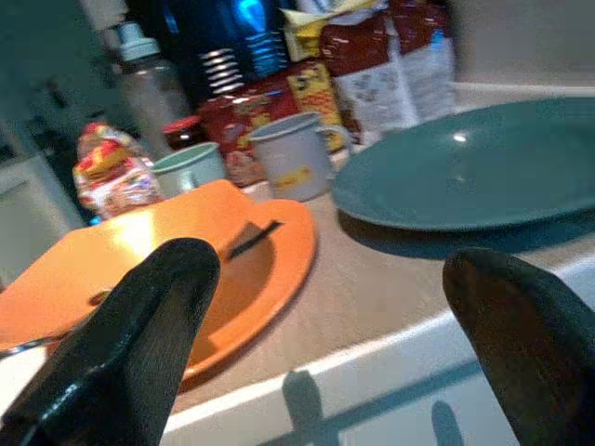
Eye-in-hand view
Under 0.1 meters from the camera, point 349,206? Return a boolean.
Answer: false
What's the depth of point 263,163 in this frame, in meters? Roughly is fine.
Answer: ~0.41 meters
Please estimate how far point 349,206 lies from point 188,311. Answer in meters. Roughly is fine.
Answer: ~0.22 meters
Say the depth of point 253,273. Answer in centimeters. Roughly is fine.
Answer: ~29 centimeters
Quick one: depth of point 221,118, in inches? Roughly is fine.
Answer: ~20 inches
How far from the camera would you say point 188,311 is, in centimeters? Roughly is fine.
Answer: ~8 centimeters
